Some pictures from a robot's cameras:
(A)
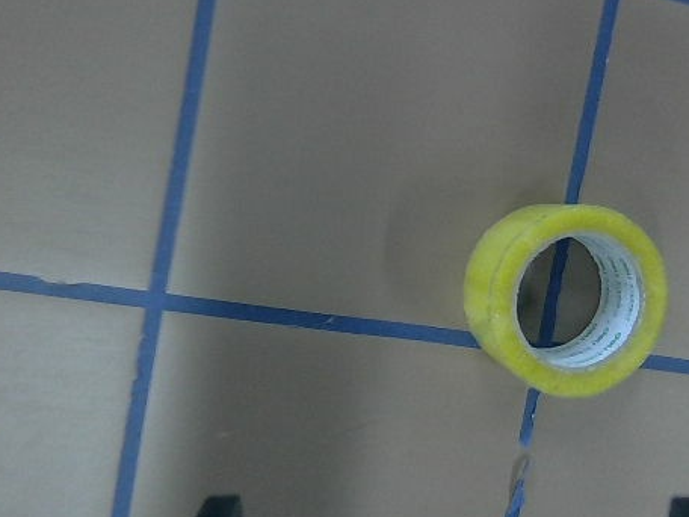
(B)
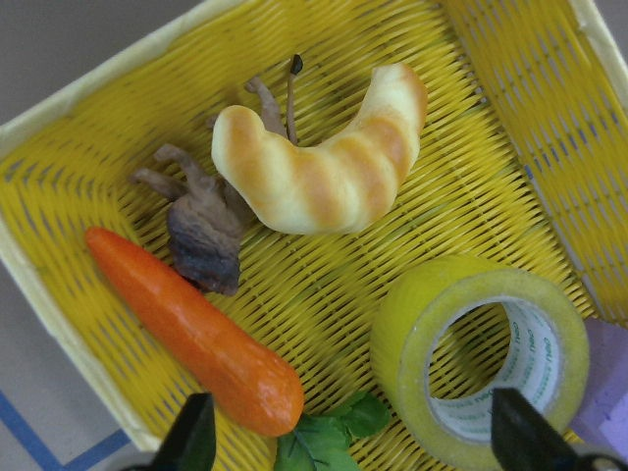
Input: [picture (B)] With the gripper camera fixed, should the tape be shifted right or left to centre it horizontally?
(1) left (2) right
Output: (1) left
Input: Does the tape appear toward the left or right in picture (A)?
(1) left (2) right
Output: (2) right
